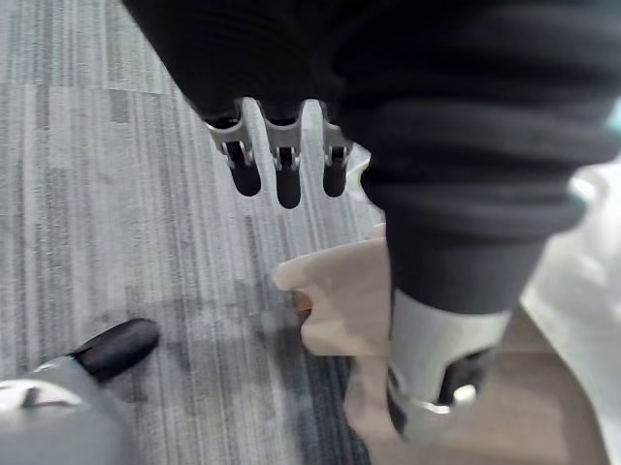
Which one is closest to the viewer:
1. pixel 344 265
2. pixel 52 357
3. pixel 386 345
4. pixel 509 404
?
pixel 509 404

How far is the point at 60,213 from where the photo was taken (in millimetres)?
506

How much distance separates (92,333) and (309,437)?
43.4 centimetres

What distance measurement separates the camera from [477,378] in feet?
0.263

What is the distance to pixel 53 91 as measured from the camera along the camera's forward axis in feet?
1.788

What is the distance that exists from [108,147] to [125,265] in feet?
0.762

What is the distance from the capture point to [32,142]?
0.513m

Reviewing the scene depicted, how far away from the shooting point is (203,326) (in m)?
0.551

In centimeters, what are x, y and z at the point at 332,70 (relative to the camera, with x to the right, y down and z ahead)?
(0.3, -3.6, 6.1)

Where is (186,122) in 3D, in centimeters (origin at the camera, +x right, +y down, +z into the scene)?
(-28.5, -25.5, 63.6)

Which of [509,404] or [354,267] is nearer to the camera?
[509,404]

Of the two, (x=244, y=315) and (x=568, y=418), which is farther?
(x=244, y=315)

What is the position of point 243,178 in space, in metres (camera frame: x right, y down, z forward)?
(-0.043, -0.035, 0.166)

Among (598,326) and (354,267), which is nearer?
(598,326)

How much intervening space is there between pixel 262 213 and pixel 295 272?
214mm

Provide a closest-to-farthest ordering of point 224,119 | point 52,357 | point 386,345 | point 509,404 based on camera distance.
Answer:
point 224,119, point 509,404, point 386,345, point 52,357

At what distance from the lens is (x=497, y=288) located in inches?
2.47

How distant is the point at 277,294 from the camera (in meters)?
0.622

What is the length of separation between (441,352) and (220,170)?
644 millimetres

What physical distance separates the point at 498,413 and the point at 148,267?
0.555 metres

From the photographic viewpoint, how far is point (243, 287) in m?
0.598

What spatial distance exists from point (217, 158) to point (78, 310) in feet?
1.248

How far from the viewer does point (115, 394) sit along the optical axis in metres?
0.477
